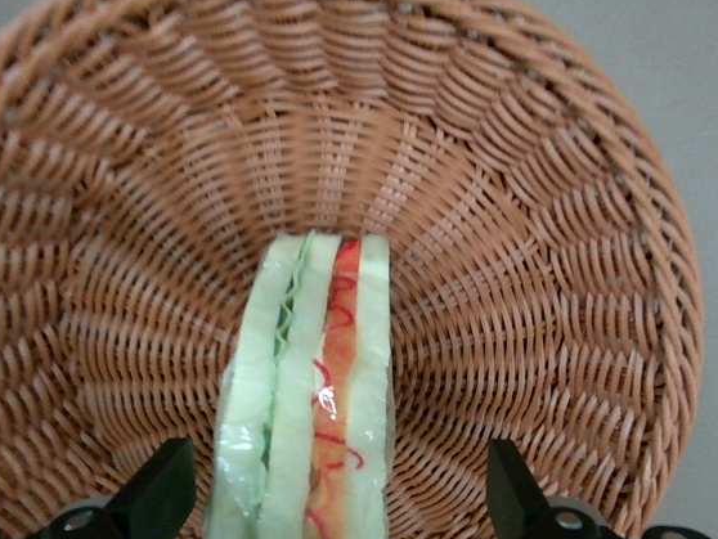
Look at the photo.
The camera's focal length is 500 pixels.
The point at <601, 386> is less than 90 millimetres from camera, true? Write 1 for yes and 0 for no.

0

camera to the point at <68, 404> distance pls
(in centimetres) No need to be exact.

approx. 22 centimetres

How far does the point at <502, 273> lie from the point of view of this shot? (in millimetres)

approx. 211 millimetres

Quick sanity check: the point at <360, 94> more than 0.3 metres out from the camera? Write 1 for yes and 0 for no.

0

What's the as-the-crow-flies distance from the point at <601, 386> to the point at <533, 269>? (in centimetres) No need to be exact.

approx. 6 centimetres

